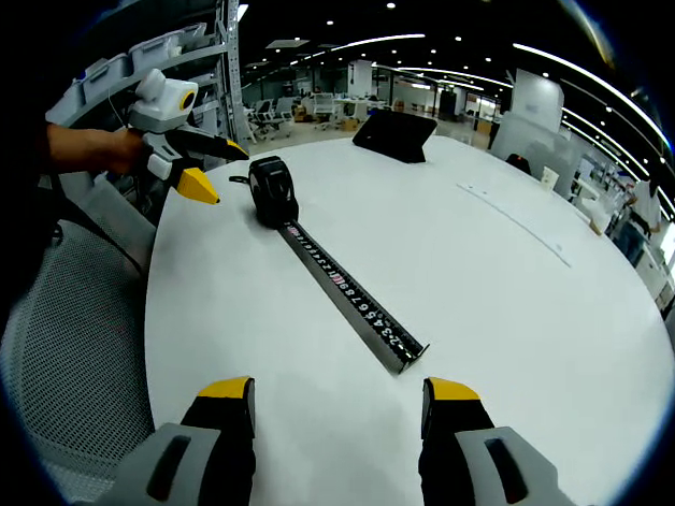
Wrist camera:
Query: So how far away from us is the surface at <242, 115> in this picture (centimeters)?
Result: Depth: 85.5 centimeters.
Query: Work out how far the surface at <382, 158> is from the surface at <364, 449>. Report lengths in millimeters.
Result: I get 567 millimeters.
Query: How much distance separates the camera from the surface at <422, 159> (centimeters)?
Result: Roughly 52.4 centimeters.
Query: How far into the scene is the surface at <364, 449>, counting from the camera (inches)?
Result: Estimated at 4.3 inches.
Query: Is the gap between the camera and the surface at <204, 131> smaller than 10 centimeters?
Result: No
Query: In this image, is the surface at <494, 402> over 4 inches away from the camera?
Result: Yes
